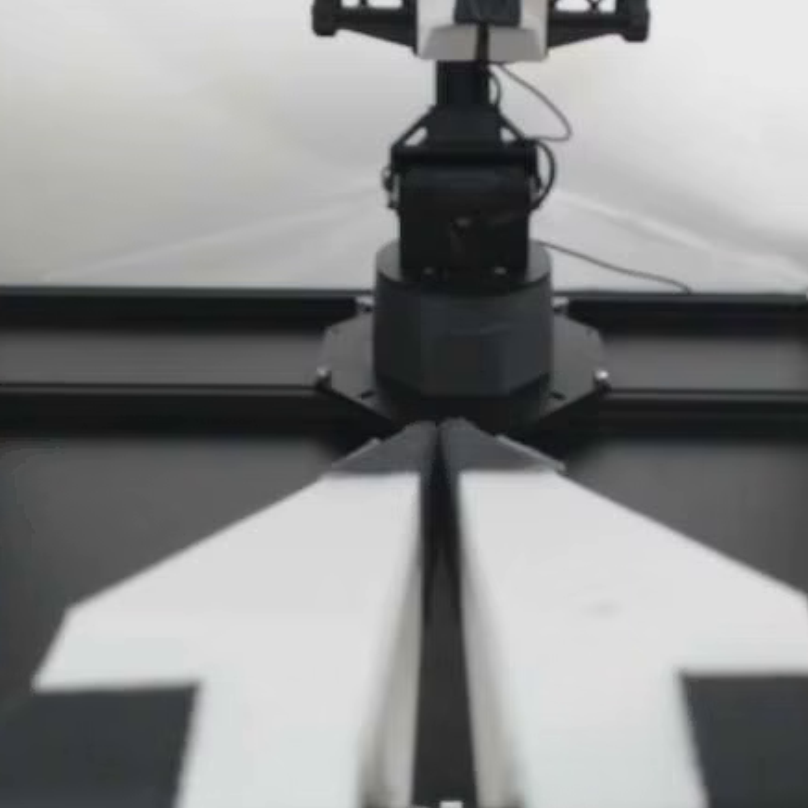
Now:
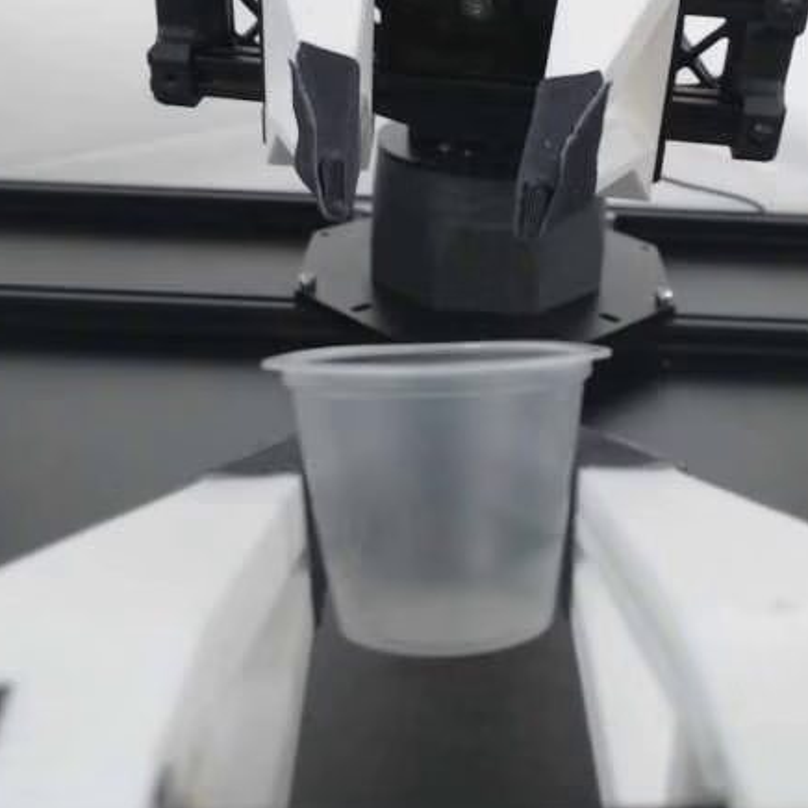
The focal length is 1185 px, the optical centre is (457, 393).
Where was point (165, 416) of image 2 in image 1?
[224, 485]
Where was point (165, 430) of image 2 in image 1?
[225, 497]
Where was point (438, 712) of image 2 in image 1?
[432, 694]
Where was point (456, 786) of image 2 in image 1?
[445, 742]
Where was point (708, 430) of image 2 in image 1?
[632, 483]
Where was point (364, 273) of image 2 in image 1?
[368, 365]
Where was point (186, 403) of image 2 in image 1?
[238, 474]
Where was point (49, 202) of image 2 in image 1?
[110, 305]
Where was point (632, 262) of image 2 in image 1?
[578, 345]
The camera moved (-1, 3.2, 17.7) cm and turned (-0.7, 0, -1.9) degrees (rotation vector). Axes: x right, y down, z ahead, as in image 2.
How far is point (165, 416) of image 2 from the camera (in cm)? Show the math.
Match in image 1: (224, 485)
Lens distortion: small
Corrected for the turn = (224, 485) rotated by (0.7, 0, 1.9) degrees = (222, 463)
Parallax in x = 222 − 165 = 57 px
Pixels from centre = 222 − 457 = -235 px
Depth = (focal length × move right − pixels from centre × move ahead) / parallax = (1185 × (-1) − (-235) × 17.7) / 57 = (-1185 − (-4159.5)) / 57 = 2974.5 / 57 = 52.2 cm
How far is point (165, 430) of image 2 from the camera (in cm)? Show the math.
Match in image 1: (225, 497)
Lens distortion: small
Corrected for the turn = (225, 497) rotated by (0.7, 0, 1.9) degrees = (222, 475)
Parallax in x = 222 − 165 = 57 px
Pixels from centre = 222 − 457 = -235 px
Depth = (focal length × move right − pixels from centre × move ahead) / parallax = (1185 × (-1) − (-235) × 17.7) / 57 = (-1185 − (-4159.5)) / 57 = 2974.5 / 57 = 52.2 cm
